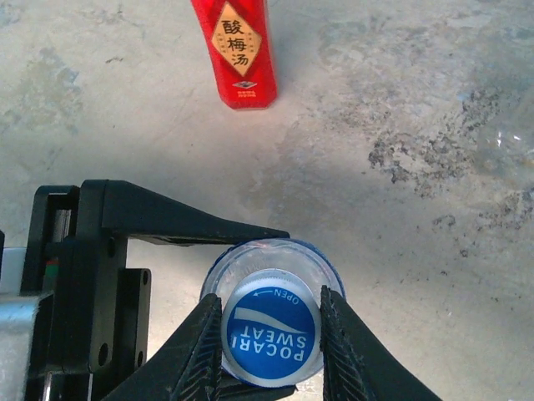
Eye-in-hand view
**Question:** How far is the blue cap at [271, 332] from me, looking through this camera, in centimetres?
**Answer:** 9.0 centimeters

